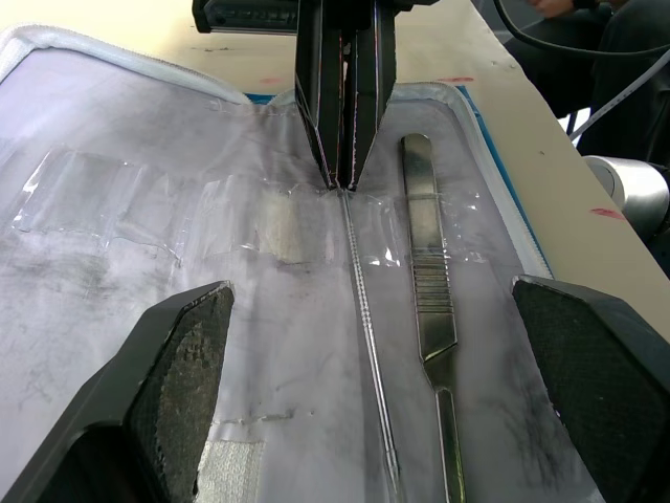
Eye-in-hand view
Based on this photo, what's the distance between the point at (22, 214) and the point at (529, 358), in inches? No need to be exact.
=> 6 inches.
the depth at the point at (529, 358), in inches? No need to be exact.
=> 4 inches.
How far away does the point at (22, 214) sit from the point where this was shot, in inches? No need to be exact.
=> 5 inches.
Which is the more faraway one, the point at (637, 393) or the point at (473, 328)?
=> The point at (473, 328).
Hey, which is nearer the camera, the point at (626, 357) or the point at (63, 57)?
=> The point at (626, 357).
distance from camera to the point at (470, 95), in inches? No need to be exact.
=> 8 inches.
